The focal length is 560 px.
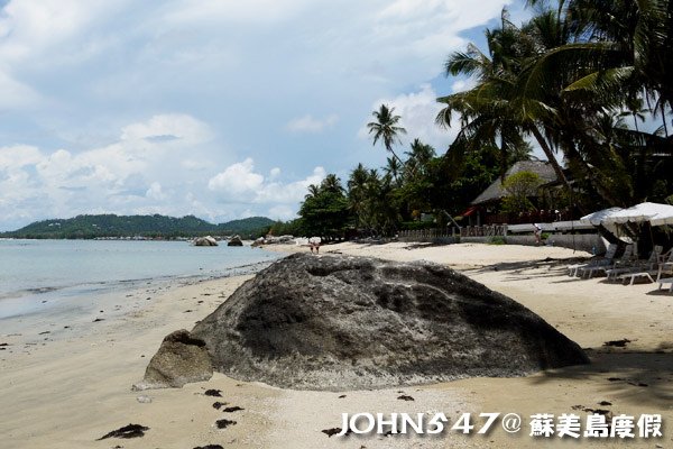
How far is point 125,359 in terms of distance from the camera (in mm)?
8492

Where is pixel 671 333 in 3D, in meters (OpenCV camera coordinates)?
(5.09, 1.66, 8.44)

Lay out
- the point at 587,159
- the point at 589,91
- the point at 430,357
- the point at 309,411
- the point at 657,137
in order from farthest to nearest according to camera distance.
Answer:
the point at 587,159 > the point at 657,137 > the point at 589,91 > the point at 430,357 > the point at 309,411

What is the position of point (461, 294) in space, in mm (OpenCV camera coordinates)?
(1556, 872, 6910)

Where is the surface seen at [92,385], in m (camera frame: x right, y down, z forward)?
(-3.04, 2.01, 6.93)

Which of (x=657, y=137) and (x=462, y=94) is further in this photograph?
(x=462, y=94)

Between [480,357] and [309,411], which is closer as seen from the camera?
[309,411]

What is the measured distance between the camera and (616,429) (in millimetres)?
4355

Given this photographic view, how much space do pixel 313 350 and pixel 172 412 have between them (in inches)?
66.7

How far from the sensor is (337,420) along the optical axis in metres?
5.05

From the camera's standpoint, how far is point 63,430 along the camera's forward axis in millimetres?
5184

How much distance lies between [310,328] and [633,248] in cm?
1463

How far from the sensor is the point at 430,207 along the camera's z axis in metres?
53.1

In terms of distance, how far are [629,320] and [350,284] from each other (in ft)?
19.4

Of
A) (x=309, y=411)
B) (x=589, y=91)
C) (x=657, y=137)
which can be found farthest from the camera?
(x=657, y=137)

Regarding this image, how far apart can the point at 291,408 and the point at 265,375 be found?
1.00m

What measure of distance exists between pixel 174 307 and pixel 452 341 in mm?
11721

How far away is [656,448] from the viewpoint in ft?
13.2

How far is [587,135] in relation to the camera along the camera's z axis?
74.1 feet

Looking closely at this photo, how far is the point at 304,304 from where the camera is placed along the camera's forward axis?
22.3 ft

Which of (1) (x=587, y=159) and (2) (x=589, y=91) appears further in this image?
(1) (x=587, y=159)

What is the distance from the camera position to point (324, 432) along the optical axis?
4.75 m

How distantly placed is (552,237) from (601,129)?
8.88 metres
